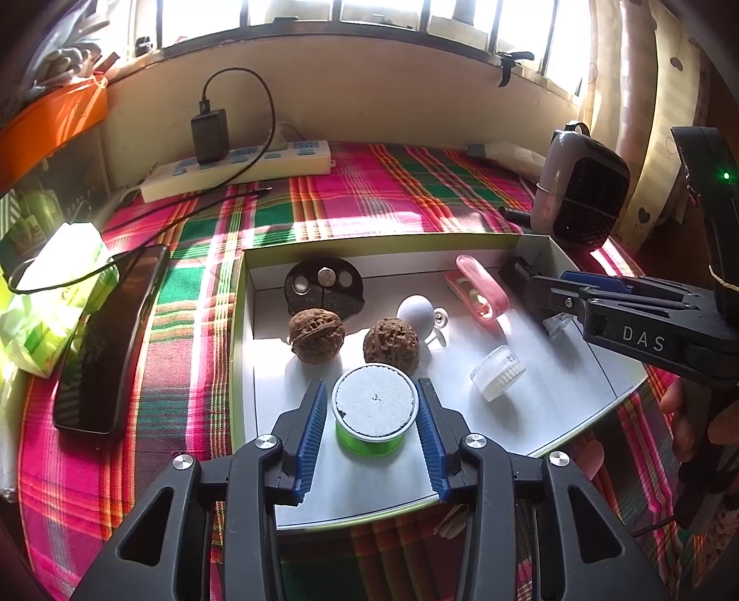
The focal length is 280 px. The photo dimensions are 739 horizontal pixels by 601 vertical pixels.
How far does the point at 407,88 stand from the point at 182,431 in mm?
516

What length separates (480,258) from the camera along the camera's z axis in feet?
0.681

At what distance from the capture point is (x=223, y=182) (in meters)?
0.276

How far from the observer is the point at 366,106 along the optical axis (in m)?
0.369

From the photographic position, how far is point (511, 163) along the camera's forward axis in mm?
388

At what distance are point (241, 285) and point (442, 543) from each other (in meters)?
0.164

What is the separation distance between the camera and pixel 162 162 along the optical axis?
32.2 centimetres

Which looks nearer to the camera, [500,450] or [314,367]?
[500,450]

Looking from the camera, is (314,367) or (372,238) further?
(372,238)

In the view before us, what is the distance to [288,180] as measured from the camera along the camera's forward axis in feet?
0.965

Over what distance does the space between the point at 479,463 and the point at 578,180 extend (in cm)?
27.7

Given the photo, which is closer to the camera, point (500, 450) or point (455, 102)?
point (500, 450)

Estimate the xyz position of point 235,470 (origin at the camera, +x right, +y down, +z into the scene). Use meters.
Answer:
(-0.036, 0.042, 0.063)

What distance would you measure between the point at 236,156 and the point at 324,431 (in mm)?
338

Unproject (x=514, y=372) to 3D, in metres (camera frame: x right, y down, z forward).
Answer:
(0.076, 0.030, 0.133)

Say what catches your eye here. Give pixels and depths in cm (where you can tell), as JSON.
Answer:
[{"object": "green spool", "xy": [373, 407], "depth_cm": 10.5}, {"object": "phone", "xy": [106, 338]}, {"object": "pink case", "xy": [483, 289], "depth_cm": 16.9}, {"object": "power strip", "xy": [273, 165], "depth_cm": 28.8}, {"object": "small jar", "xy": [498, 372], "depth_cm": 13.7}, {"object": "shallow white box", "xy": [601, 370], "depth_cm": 16.2}]

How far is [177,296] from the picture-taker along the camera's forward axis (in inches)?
6.75

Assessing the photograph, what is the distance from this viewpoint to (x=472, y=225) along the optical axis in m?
0.268
